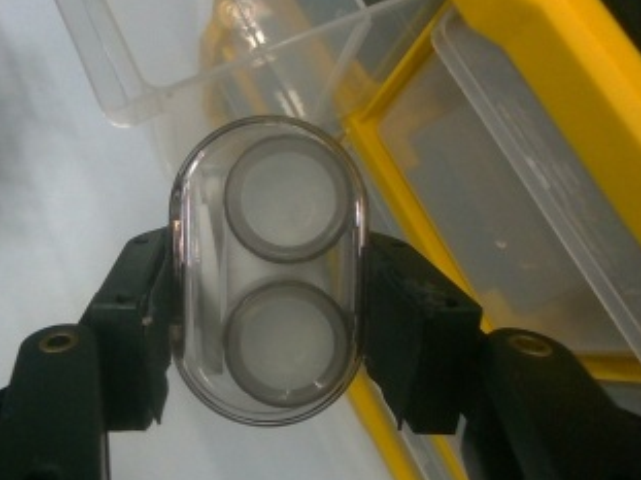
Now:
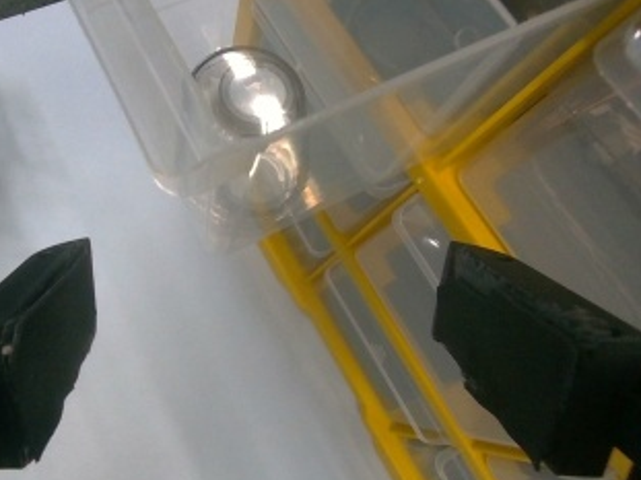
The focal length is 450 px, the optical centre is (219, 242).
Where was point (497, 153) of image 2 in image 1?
[399, 109]
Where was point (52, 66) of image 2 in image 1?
[61, 30]
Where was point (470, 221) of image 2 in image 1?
[385, 167]
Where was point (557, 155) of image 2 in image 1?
[433, 110]
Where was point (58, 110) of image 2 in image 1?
[66, 71]
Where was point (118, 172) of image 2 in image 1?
[119, 129]
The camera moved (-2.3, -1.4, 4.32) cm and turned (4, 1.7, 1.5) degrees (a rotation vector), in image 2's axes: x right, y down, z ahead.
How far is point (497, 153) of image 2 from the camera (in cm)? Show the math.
Match in image 1: (399, 109)
Lens distortion: small
Without the rotation = (399, 109) rotated by (-4, -1.7, -1.5) degrees = (378, 139)
Shift in x = 378 − 497 = -119 px
Pixels from centre = 378 − 219 = 159 px
Depth = (focal length × move right − pixels from centre × move ahead) / shift = (450 × (-2.3) − 159 × 4.32) / (-119) = (-1035 − 686.88) / (-119) = -1721.88 / (-119) = 14.5 cm
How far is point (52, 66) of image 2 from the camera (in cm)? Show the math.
Match in image 1: (61, 30)
Lens distortion: small
Without the rotation = (61, 30) rotated by (-4, -1.7, -1.5) degrees = (46, 69)
Shift in x = 46 − 52 = -6 px, too small to triangulate
Depth ≈ 41.8 cm
